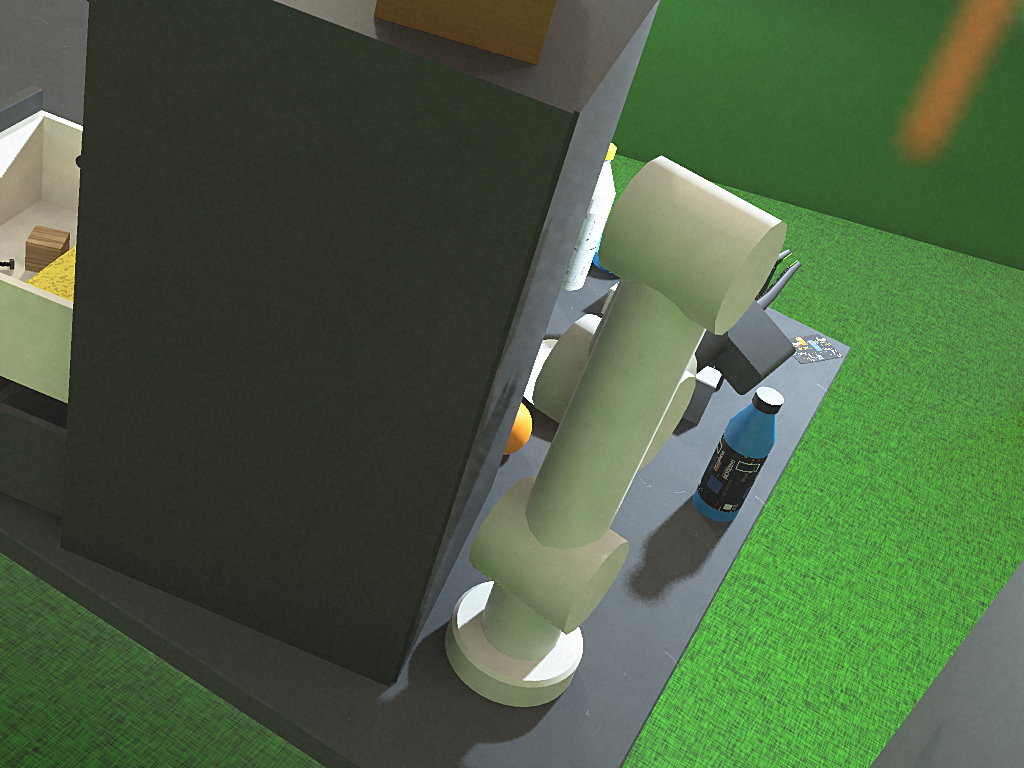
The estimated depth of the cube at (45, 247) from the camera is 107cm.
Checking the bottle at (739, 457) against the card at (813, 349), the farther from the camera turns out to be the card.
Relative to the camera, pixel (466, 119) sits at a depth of 71cm.
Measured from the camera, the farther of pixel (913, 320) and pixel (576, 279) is pixel (913, 320).
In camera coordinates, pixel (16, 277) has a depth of 107cm.
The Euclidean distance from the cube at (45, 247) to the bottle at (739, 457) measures 72cm.
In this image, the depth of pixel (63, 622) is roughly 208cm.
